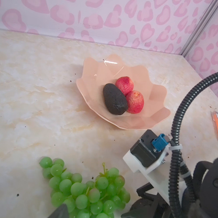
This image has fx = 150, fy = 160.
Input: Right or left: which way to slide the gripper toward the peach-pink fruit bowl at (149, 119)?
Output: Right
Input: fingertips to the peach-pink fruit bowl at (149, 119), forward component along the gripper's axis only?
Output: 29.5 centimetres
